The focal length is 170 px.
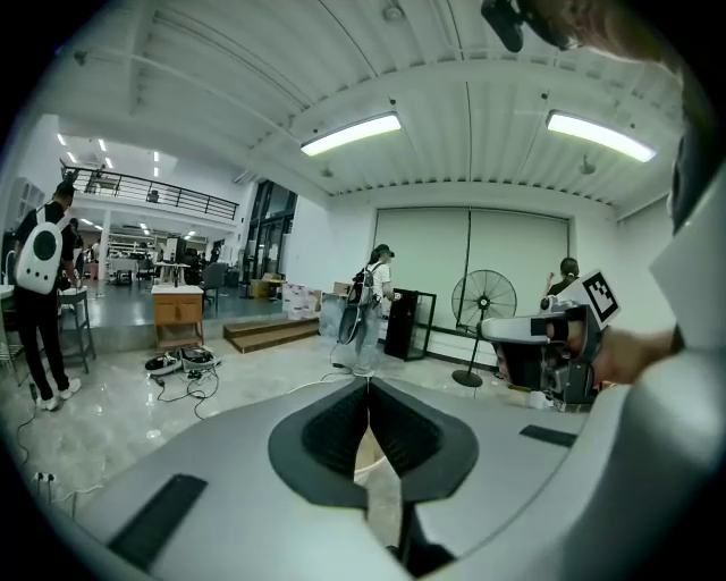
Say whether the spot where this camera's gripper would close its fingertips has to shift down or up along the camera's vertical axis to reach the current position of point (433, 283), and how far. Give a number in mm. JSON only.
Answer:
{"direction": "up", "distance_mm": 217}

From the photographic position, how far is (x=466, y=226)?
2578 mm

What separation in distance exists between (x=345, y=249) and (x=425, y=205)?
1.80 m

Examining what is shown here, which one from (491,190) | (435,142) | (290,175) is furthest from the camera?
(290,175)

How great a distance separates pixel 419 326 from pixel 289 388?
1977 millimetres

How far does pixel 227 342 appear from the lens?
2113 mm

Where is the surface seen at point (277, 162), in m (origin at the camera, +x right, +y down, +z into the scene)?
(-1.518, -2.226, 2.334)

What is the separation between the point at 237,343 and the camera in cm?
198.3

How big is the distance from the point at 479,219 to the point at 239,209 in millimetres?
6604

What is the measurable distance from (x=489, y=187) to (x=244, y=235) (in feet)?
21.34

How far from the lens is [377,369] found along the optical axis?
2175 mm

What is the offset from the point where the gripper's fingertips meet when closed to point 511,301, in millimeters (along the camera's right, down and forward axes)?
(1738, 52, 1599)

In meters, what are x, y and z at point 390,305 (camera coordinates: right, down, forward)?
(0.398, 0.215, 2.739)

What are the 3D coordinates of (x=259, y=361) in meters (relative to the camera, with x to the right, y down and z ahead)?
(-1.332, 0.861, 1.858)

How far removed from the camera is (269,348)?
2.22m

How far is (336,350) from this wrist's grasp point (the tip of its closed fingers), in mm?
2675

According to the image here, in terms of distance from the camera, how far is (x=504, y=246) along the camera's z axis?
2298 mm

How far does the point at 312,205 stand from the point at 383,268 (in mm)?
3290

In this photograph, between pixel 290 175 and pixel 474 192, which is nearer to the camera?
pixel 474 192

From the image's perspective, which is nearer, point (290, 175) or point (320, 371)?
point (320, 371)

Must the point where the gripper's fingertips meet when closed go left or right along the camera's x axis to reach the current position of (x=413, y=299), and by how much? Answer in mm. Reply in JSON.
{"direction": "right", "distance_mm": 689}

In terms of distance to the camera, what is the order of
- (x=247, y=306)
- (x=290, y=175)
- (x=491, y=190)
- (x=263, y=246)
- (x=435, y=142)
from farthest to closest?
(x=263, y=246) → (x=247, y=306) → (x=290, y=175) → (x=491, y=190) → (x=435, y=142)

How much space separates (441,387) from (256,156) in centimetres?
423.0

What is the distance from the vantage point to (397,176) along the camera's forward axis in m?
2.58

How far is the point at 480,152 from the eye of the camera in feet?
5.18

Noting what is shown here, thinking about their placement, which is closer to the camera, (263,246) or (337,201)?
(337,201)

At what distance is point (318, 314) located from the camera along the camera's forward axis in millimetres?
3684
